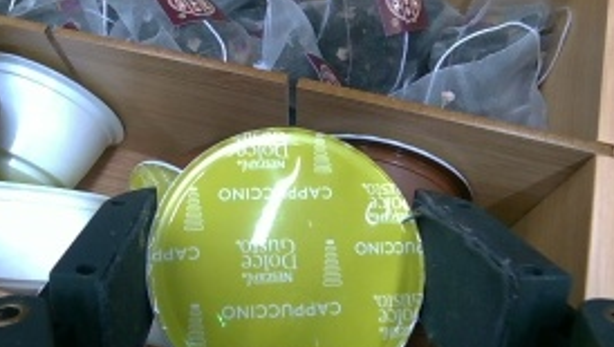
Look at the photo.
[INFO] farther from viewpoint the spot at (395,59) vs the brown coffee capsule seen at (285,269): The spot at (395,59)
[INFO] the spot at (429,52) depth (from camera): 16.2 cm
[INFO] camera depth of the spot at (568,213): 11.7 cm
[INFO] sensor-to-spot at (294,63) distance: 13.9 cm
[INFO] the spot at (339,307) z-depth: 7.9 cm
